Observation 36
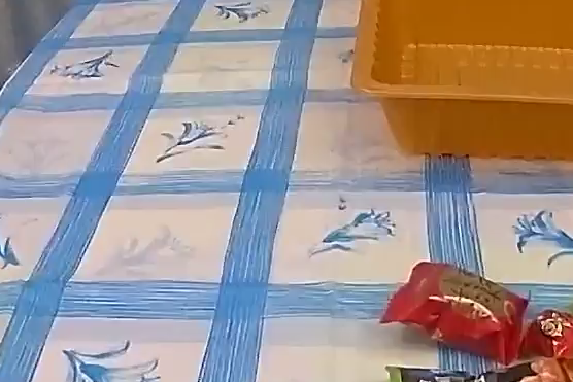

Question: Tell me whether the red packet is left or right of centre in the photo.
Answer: right

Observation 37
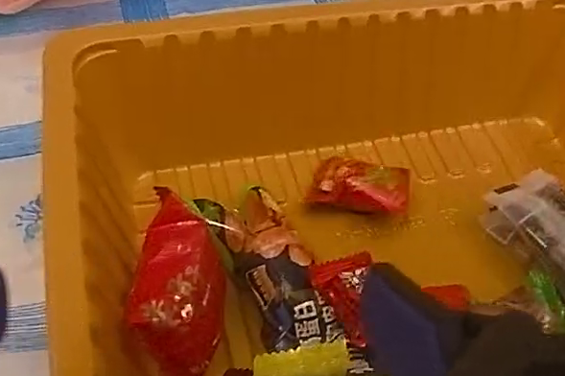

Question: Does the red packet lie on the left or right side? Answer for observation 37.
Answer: left

